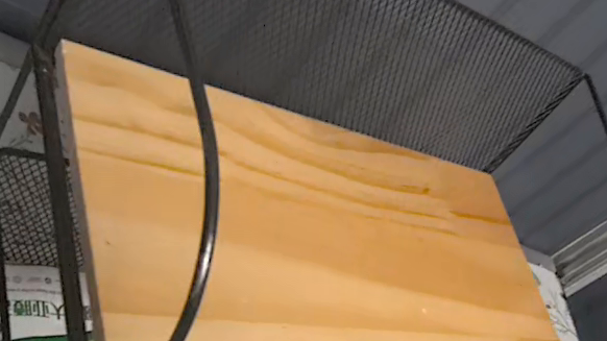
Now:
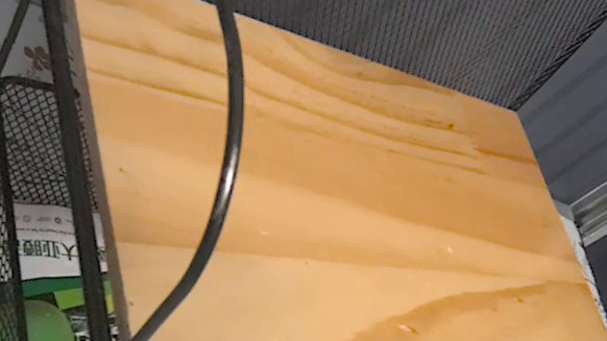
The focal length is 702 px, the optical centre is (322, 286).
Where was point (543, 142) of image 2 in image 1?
[521, 198]
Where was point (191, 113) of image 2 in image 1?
[176, 186]
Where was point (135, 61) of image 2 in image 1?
[123, 138]
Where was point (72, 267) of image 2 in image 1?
[60, 326]
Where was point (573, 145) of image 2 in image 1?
[552, 199]
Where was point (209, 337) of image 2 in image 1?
out of view
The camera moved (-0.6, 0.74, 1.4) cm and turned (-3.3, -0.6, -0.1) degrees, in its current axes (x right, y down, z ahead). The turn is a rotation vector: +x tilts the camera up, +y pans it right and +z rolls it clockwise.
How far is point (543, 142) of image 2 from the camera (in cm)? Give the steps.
In image 1: (521, 198)
Lens distortion: small, but non-square pixels can throw off triangulation
Depth by eye ~ 75.5 cm
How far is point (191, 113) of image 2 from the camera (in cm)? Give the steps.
In image 1: (176, 186)
Lens distortion: small, but non-square pixels can throw off triangulation
Depth by eye ~ 26.2 cm
